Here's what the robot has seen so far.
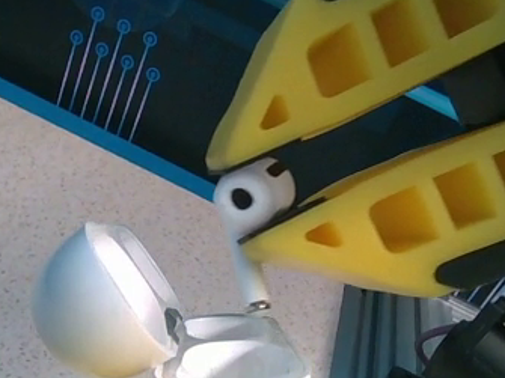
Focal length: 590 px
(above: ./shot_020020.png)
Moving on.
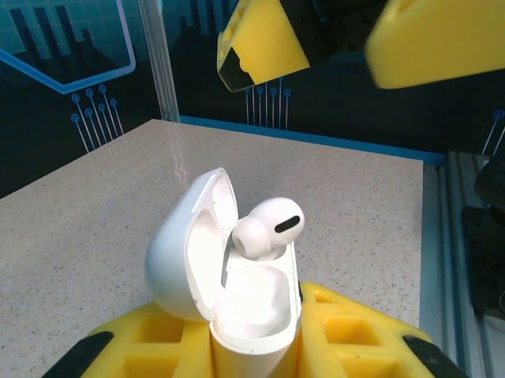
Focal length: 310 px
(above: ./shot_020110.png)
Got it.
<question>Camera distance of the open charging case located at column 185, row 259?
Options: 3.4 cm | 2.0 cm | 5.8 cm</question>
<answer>5.8 cm</answer>
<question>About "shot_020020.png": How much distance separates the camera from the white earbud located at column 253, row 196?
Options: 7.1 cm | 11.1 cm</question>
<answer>11.1 cm</answer>
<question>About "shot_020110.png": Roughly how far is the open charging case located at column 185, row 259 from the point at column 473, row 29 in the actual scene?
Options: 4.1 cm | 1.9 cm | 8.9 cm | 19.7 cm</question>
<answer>8.9 cm</answer>
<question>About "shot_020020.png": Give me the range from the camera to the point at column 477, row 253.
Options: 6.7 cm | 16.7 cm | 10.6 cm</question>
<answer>10.6 cm</answer>
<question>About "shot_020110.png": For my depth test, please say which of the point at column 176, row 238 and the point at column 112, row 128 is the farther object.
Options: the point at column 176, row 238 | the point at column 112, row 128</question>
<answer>the point at column 112, row 128</answer>
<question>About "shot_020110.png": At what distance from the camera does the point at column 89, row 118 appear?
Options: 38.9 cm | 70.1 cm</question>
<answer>70.1 cm</answer>
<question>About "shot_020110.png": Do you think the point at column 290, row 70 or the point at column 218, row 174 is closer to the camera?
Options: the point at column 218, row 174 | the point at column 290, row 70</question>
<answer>the point at column 218, row 174</answer>
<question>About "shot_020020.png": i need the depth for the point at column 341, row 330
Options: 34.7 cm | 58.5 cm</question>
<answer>58.5 cm</answer>
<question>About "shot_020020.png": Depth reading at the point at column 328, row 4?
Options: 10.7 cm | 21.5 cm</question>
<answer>10.7 cm</answer>
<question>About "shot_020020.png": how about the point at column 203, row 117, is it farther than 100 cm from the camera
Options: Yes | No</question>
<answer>No</answer>
